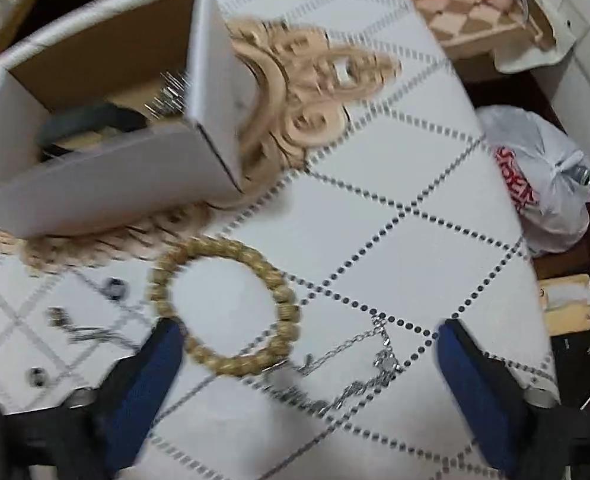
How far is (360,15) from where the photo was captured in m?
0.242

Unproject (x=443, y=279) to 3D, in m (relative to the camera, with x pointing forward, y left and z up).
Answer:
(0.175, -0.075, -0.021)

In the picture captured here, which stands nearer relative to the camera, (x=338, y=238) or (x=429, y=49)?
(x=338, y=238)

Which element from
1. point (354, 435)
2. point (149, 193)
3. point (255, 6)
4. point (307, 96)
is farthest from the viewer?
point (255, 6)

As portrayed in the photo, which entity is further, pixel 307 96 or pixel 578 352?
pixel 578 352

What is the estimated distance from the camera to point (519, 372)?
6.00 inches

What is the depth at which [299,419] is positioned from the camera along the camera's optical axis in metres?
0.164

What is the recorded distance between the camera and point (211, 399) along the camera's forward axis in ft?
0.565

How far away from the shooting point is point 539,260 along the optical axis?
0.566 m

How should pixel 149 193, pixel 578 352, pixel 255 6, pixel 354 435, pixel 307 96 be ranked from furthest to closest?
pixel 578 352, pixel 255 6, pixel 307 96, pixel 149 193, pixel 354 435

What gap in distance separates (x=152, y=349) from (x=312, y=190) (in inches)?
5.22

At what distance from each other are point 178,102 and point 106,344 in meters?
0.161

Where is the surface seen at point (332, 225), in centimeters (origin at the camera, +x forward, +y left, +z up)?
(19.2, -2.0, 0.7)

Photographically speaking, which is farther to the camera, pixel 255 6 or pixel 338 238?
pixel 255 6

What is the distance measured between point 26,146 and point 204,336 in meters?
0.208

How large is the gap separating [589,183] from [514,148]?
5.84 inches

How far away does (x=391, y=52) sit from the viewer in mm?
225

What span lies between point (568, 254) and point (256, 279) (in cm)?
65.3

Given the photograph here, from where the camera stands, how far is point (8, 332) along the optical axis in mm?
200

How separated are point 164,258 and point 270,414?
0.333 ft

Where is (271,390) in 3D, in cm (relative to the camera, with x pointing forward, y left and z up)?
(17.0, 1.2, -7.4)

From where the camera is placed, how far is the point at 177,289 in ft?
0.634

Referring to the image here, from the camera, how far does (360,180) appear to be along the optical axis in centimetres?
19.8
